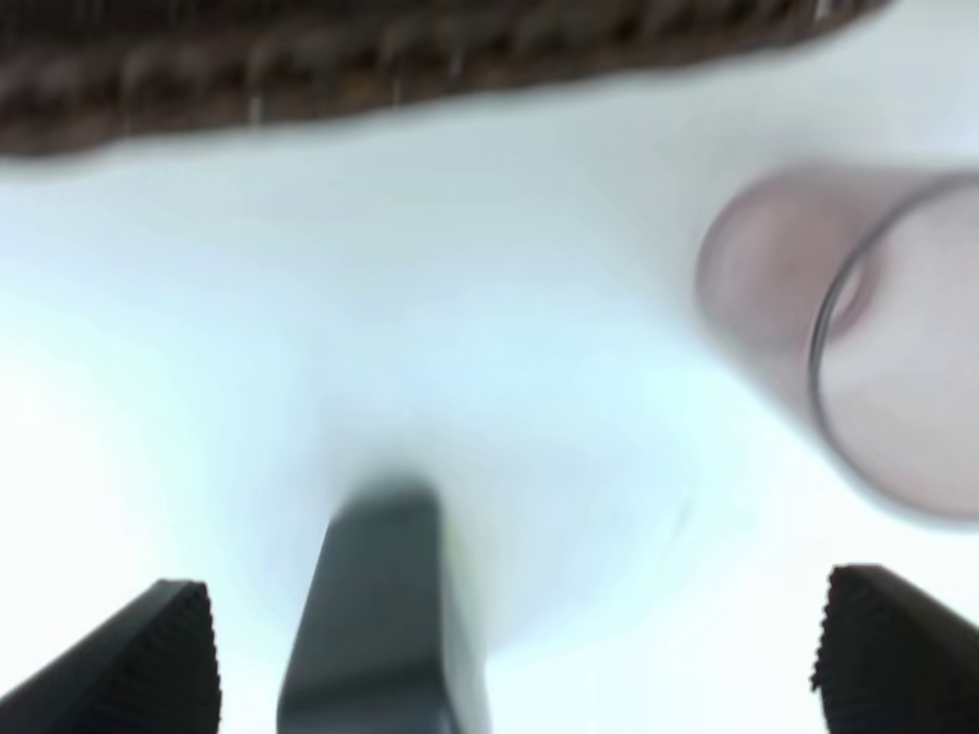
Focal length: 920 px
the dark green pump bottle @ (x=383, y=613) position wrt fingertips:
left by 2.7 cm, down by 4.6 cm and forward by 5.7 cm
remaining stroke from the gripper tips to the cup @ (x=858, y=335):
14.0 cm
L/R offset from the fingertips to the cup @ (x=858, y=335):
right by 9.8 cm
